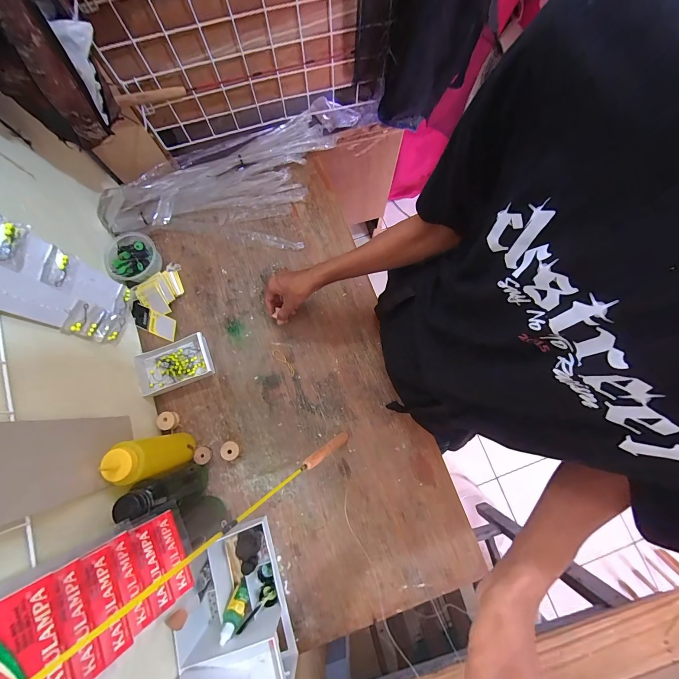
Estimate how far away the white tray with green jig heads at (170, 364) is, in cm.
63.7
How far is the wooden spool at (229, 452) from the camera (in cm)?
61.0
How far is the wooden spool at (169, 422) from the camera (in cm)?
61.8
